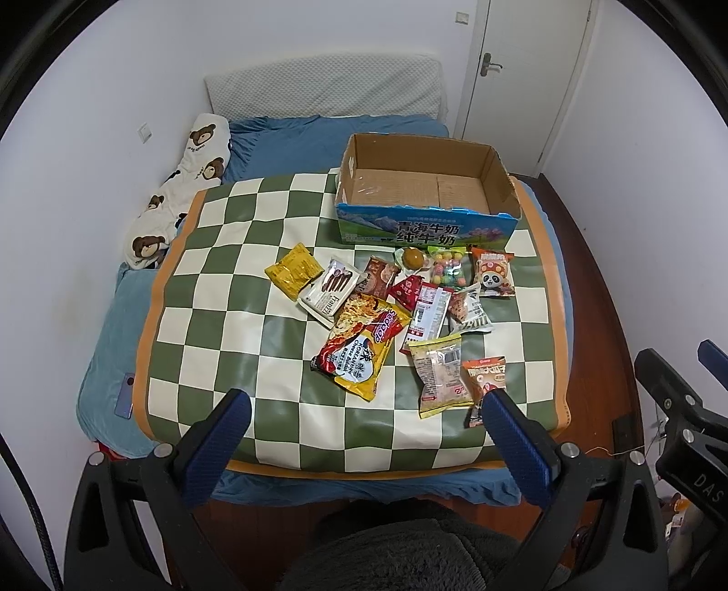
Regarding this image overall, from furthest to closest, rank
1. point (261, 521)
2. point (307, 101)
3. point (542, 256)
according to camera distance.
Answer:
point (307, 101), point (261, 521), point (542, 256)

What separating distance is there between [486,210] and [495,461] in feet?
1.78

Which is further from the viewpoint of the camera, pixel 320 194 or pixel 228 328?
pixel 320 194

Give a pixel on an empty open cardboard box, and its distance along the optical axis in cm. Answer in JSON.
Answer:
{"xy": [428, 191], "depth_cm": 59.7}

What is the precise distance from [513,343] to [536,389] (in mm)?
102

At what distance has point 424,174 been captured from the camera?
619mm

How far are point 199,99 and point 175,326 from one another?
1.63 metres

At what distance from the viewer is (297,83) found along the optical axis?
127.1 cm

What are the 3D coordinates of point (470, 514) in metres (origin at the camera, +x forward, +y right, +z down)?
(0.872, 0.440, 0.864)

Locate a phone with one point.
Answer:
[125,396]

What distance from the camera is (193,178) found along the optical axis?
1061 millimetres

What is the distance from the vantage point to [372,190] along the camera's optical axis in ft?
1.97

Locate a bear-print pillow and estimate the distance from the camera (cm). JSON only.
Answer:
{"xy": [182, 191], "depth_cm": 101.4}

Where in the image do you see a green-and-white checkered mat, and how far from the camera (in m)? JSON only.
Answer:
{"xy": [219, 318], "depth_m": 0.461}

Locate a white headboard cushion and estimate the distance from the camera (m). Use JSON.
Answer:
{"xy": [323, 91], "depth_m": 1.339}

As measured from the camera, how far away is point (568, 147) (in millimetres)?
1471

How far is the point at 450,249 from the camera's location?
51.9 cm

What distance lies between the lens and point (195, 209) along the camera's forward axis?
0.57m

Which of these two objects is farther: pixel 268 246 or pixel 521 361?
pixel 268 246

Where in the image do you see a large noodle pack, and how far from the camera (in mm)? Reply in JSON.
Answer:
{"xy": [360, 346], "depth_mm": 447}

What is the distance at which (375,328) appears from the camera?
18.16 inches

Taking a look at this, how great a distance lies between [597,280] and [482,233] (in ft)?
5.78

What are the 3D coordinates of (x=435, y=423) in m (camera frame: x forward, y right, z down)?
(0.425, 0.116, 0.191)
